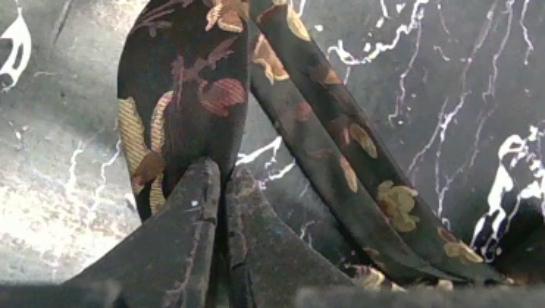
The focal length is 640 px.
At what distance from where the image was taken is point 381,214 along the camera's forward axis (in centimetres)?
34.9

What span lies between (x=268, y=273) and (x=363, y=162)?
0.260m

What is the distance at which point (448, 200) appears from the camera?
38.6 cm

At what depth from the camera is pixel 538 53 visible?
0.399 metres

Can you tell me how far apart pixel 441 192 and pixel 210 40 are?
255 millimetres

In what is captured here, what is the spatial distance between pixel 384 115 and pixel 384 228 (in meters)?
0.061

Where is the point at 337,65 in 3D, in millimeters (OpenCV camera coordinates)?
(33, -46, 326)

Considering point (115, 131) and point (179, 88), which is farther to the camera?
point (115, 131)

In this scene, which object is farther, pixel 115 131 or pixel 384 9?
pixel 384 9

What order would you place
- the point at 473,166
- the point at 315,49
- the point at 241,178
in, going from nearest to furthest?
1. the point at 241,178
2. the point at 315,49
3. the point at 473,166

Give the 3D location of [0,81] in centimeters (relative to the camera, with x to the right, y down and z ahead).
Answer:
(-10.9, -2.9, 24.7)

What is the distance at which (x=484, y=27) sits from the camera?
1.219 feet

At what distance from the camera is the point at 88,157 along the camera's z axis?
0.272 meters

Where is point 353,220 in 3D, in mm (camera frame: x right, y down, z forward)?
(42, 35, 346)

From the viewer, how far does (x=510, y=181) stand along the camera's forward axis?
41.0 cm

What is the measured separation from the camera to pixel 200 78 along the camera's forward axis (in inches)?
6.15

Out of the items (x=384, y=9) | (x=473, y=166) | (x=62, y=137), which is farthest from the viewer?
(x=473, y=166)

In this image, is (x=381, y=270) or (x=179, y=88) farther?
(x=381, y=270)

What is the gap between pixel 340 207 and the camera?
34.3cm

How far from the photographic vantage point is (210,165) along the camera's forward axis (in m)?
0.140

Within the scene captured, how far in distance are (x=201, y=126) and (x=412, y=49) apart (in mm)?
224

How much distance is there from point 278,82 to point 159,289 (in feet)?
0.779
